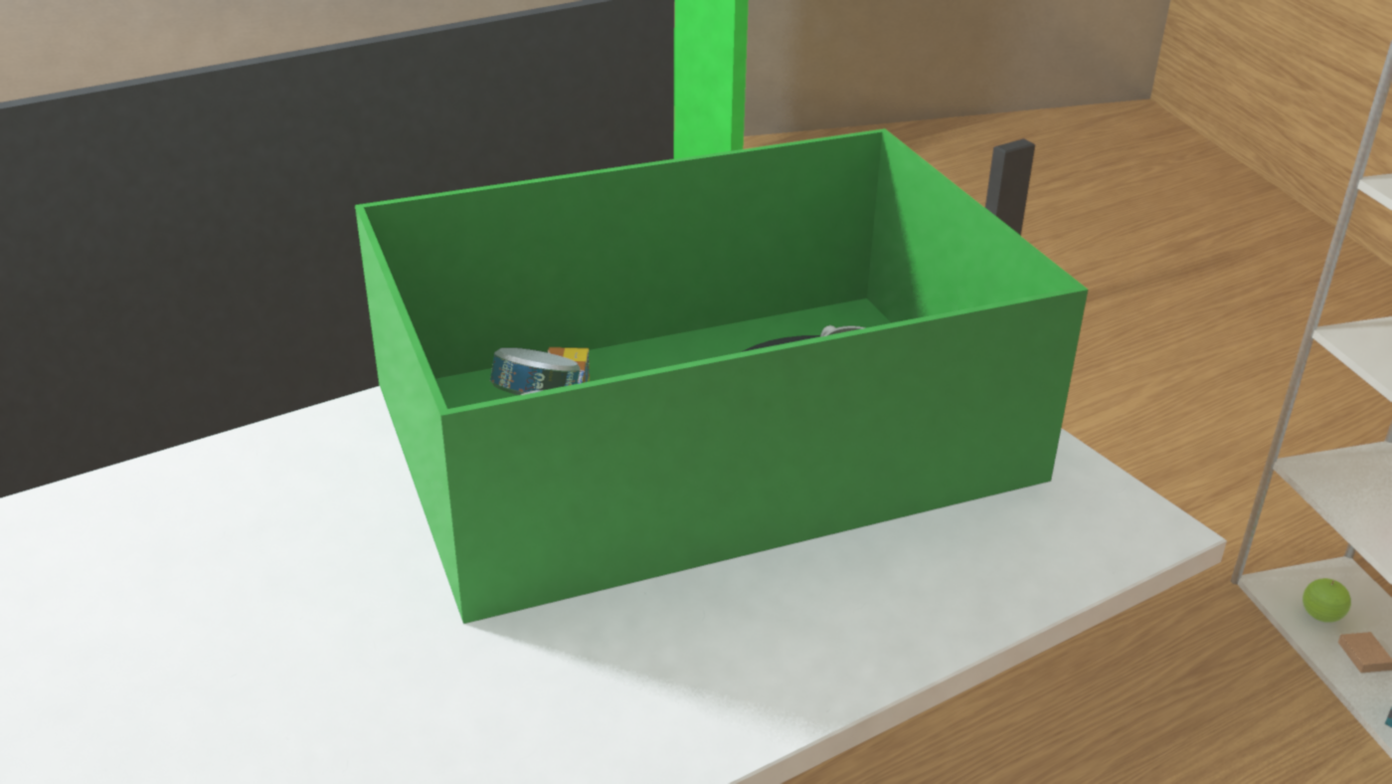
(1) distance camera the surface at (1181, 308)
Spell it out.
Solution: Three hundred fifty-five centimetres.
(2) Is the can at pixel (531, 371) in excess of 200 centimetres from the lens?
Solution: No.
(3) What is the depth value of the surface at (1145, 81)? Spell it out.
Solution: Four hundred seventy-four centimetres.
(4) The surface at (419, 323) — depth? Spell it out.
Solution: One hundred forty-eight centimetres.
